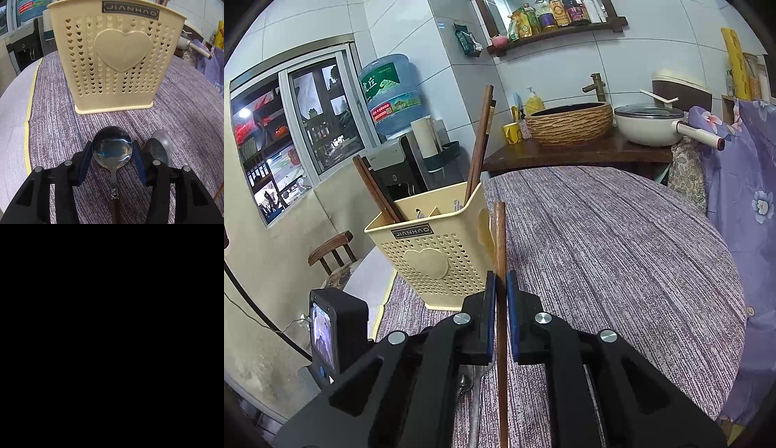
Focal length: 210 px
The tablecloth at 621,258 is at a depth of 264 mm.
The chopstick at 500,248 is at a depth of 137 mm.
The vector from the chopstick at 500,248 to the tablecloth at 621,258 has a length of 216 mm.
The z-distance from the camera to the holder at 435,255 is 212 mm.
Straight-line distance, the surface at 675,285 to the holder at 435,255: 295 mm.
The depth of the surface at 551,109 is 916 mm.
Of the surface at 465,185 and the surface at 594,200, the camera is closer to the surface at 465,185.
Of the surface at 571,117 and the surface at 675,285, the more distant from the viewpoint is the surface at 571,117.
